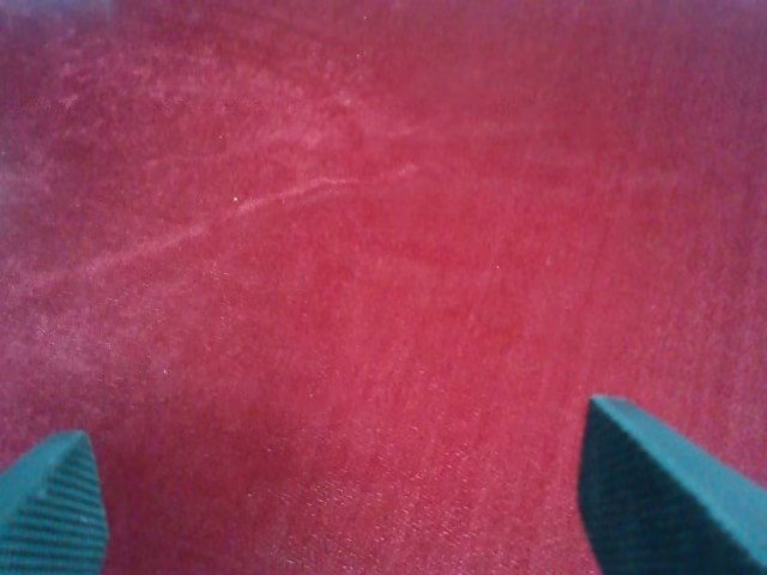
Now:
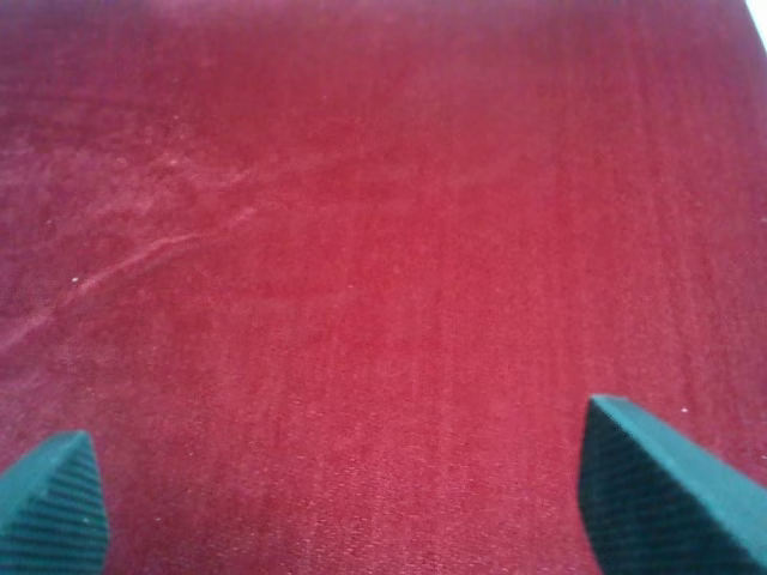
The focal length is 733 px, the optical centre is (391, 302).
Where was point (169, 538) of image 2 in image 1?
[276, 472]
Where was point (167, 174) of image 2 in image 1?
[339, 113]
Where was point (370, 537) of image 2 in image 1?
[468, 526]
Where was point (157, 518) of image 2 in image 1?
[269, 449]
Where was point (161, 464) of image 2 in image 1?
[281, 398]
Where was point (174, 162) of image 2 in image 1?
[348, 102]
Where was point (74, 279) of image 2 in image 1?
[235, 199]
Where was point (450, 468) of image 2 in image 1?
[562, 479]
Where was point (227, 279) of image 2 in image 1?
[377, 232]
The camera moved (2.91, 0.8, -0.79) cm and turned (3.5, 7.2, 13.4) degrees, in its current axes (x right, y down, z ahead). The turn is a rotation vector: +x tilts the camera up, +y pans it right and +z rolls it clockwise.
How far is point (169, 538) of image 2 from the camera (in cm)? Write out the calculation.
Match in image 1: (276, 472)
Lens distortion: small
Without the rotation = (276, 472) rotated by (-3.5, -7.2, -13.4) degrees = (227, 559)
Shift in x = 227 - 169 = 58 px
Pixels from centre = 227 - 391 = -164 px
Depth = (focal length × move right - pixels from centre × move ahead) / shift = (733 × 2.91 - (-164) × (-0.79)) / 58 = (2133.03 - 129.56) / 58 = 2003.47 / 58 = 34.5 cm
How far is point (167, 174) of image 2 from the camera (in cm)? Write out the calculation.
Match in image 1: (339, 113)
Lens distortion: small
Without the rotation = (339, 113) rotated by (-3.5, -7.2, -13.4) degrees = (209, 184)
Shift in x = 209 - 167 = 42 px
Pixels from centre = 209 - 391 = -182 px
Depth = (focal length × move right - pixels from centre × move ahead) / shift = (733 × 2.91 - (-182) × (-0.79)) / 42 = (2133.03 - 143.78) / 42 = 1989.25 / 42 = 47.4 cm
